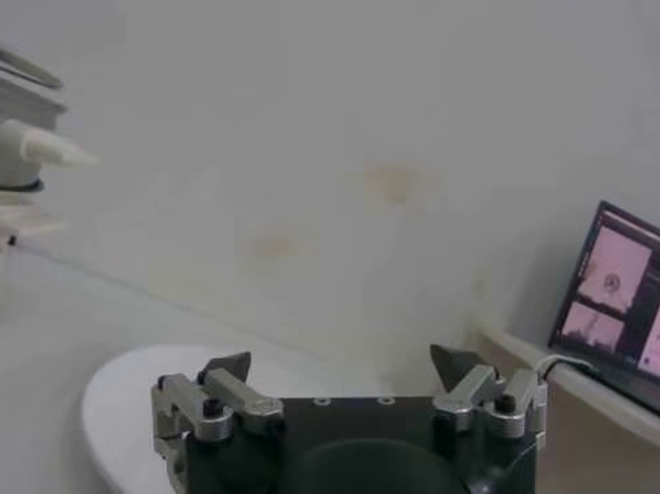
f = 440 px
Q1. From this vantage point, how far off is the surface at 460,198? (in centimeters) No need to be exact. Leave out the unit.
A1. 76

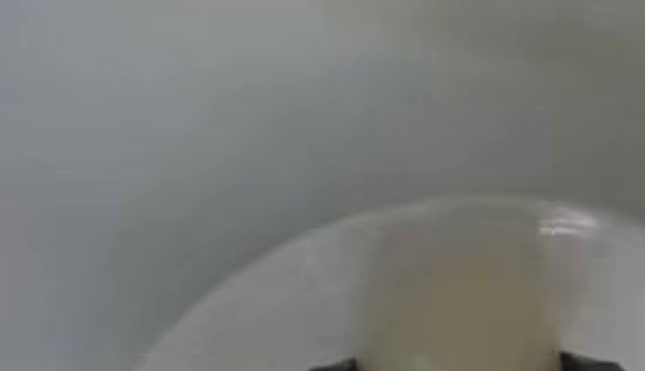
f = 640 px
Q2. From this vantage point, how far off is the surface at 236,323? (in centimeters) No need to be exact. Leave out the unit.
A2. 22

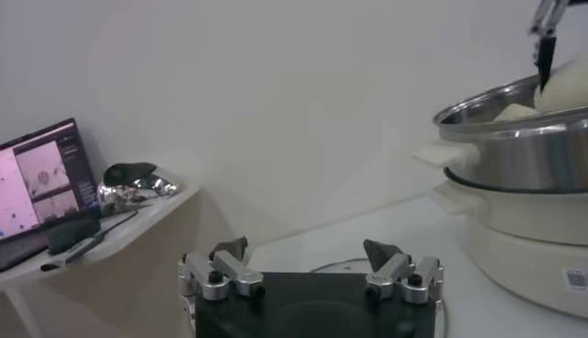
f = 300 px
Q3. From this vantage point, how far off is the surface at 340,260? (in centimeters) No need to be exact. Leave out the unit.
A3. 59

